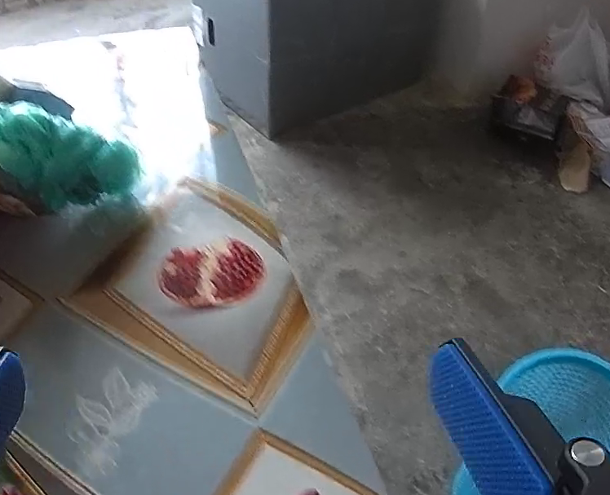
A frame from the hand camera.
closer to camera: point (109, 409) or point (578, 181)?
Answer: point (109, 409)
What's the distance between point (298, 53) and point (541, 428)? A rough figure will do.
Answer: approx. 111 cm
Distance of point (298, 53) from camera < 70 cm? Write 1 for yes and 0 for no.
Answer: 0
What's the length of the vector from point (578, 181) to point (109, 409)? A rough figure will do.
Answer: approx. 125 cm
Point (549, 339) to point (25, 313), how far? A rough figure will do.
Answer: approx. 87 cm
